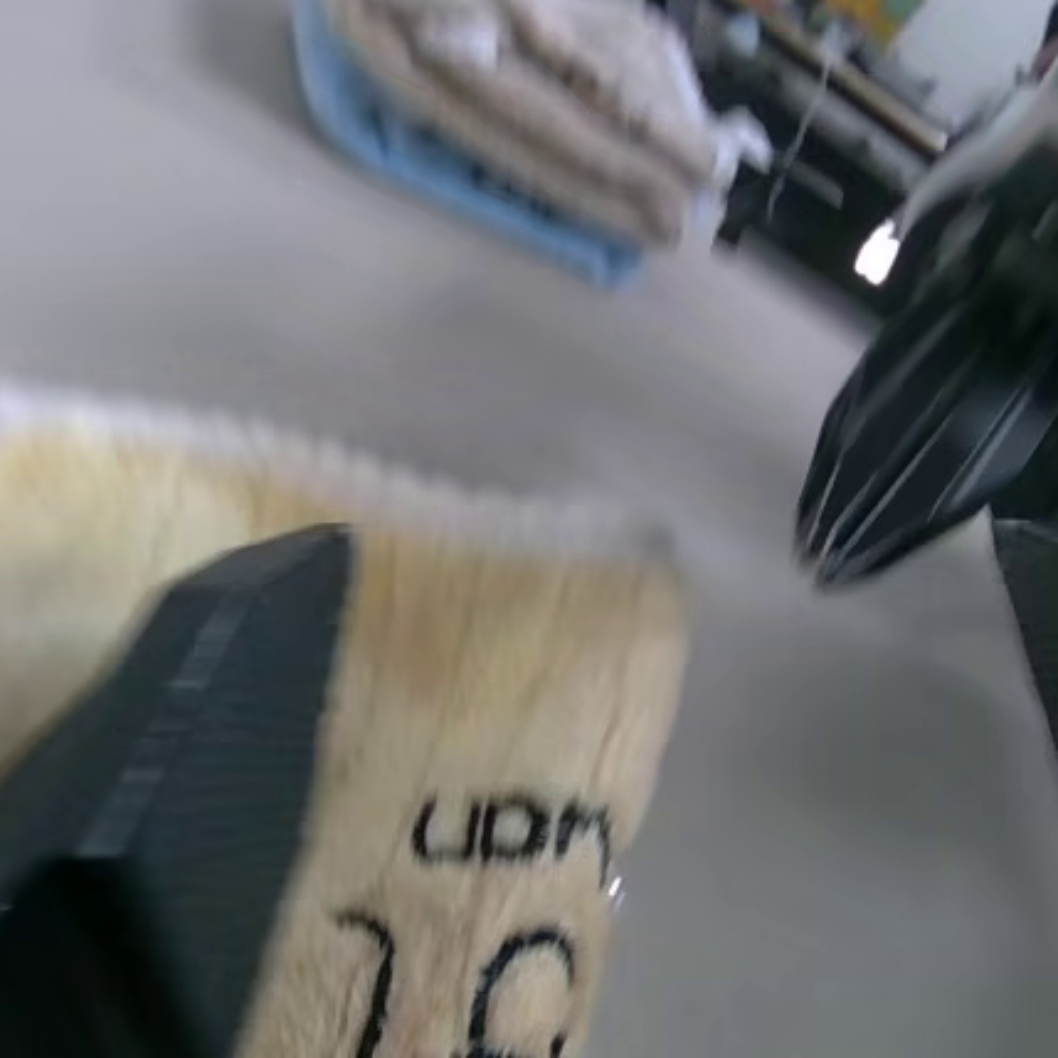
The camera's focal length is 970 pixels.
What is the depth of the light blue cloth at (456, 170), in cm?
35.3
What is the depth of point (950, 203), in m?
0.192
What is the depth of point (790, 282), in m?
0.539
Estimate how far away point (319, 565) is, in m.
0.092
